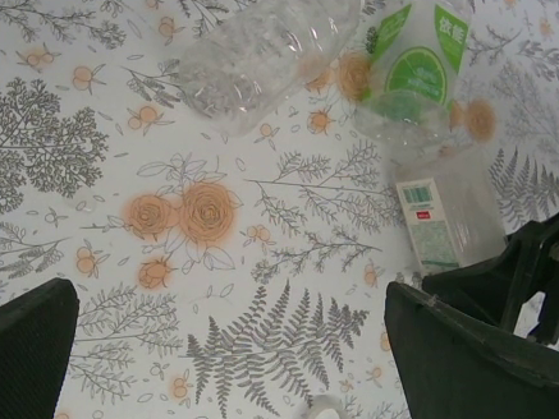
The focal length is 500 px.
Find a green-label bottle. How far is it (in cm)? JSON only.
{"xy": [416, 65], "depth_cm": 36.3}
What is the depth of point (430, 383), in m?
0.11
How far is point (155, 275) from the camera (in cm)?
33.8
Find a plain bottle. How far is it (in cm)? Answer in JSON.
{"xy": [267, 47], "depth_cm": 36.2}
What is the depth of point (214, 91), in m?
0.35
